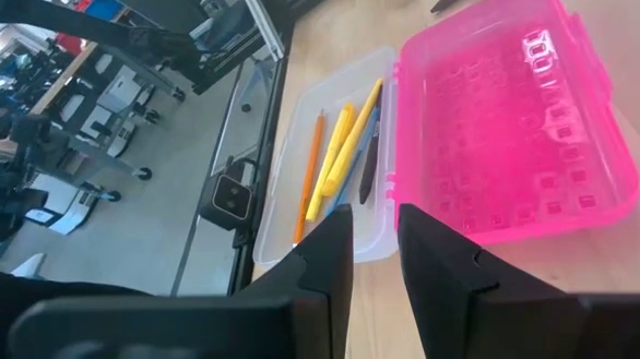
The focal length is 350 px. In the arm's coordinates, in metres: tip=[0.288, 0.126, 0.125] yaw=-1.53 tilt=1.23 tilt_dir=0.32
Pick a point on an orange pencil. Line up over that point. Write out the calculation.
Orange pencil: at (321, 115)
Where the gripper would land: (521, 333)
Gap right in the image ≈ -0.139 m
Gap up in the image ≈ 0.272 m
Image right, in the arm's axes = (cos(yaw), sin(yaw)) = (cos(-1.53), sin(-1.53)) = (0.041, -0.999)
Image up, in the arm's axes = (-sin(yaw), cos(yaw)) = (0.999, 0.041)
Move = gap right × image right + gap up × image up = -0.139 × (0.041, -0.999) + 0.272 × (0.999, 0.041) = (0.266, 0.150) m
Goal = tip + move = (0.288, 0.126) + (0.266, 0.150) = (0.554, 0.276) m
Distance to move = √(0.266² + 0.150²) = 0.305 m
Lined up to begin with (within 0.02 m)? 0.305 ≥ 0.02, so no
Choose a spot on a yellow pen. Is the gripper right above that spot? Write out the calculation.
Yellow pen: at (347, 112)
Where the gripper would land: (521, 333)
Gap right in the image ≈ -0.096 m
Gap up in the image ≈ 0.238 m
Image right, in the arm's axes = (cos(yaw), sin(yaw)) = (cos(-1.53), sin(-1.53)) = (0.041, -0.999)
Image up, in the arm's axes = (-sin(yaw), cos(yaw)) = (0.999, 0.041)
Move = gap right × image right + gap up × image up = -0.096 × (0.041, -0.999) + 0.238 × (0.999, 0.041) = (0.234, 0.106) m
Goal = tip + move = (0.288, 0.126) + (0.234, 0.106) = (0.522, 0.232) m
Distance to move = √(0.234² + 0.106²) = 0.257 m
Lined up (within 0.02 m)? 0.257 ≥ 0.02, so no
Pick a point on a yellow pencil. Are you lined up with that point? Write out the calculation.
Yellow pencil: at (335, 175)
Where the gripper would land: (521, 333)
Gap right in the image ≈ -0.113 m
Gap up in the image ≈ 0.159 m
Image right, in the arm's axes = (cos(yaw), sin(yaw)) = (cos(-1.53), sin(-1.53)) = (0.041, -0.999)
Image up, in the arm's axes = (-sin(yaw), cos(yaw)) = (0.999, 0.041)
Move = gap right × image right + gap up × image up = -0.113 × (0.041, -0.999) + 0.159 × (0.999, 0.041) = (0.154, 0.119) m
Goal = tip + move = (0.288, 0.126) + (0.154, 0.119) = (0.442, 0.245) m
Distance to move = √(0.154² + 0.119²) = 0.195 m
Lined up (within 0.02 m)? 0.195 ≥ 0.02, so no
